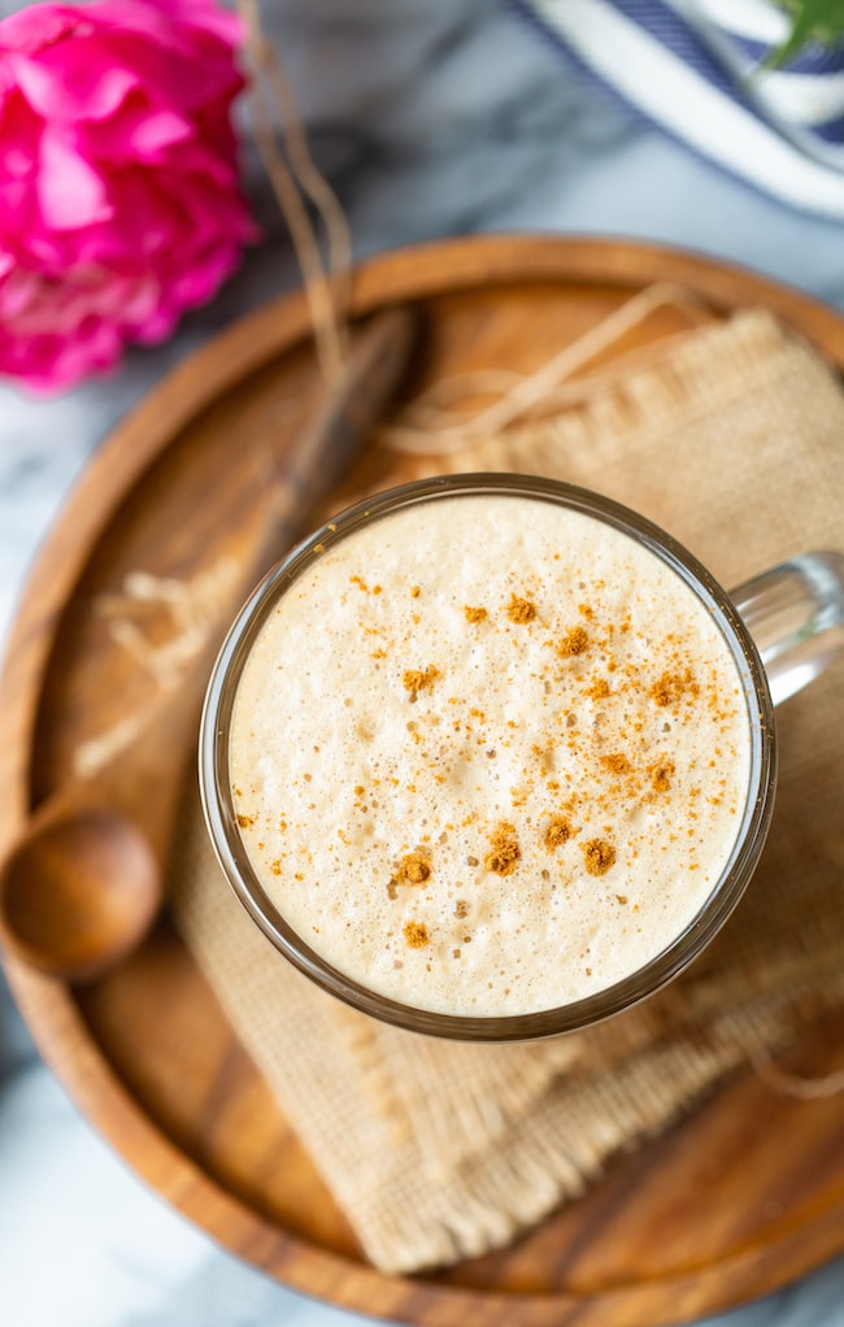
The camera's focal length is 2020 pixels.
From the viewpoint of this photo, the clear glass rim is twenty-nine centimetres away.
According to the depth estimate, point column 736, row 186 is thirty-eight centimetres from the camera.
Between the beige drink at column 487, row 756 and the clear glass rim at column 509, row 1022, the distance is four centimetres.
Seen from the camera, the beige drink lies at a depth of twenty-nine centimetres.
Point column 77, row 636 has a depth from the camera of thirty-six centimetres.
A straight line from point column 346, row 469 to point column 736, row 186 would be nine centimetres long.
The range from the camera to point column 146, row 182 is thirty-five centimetres.
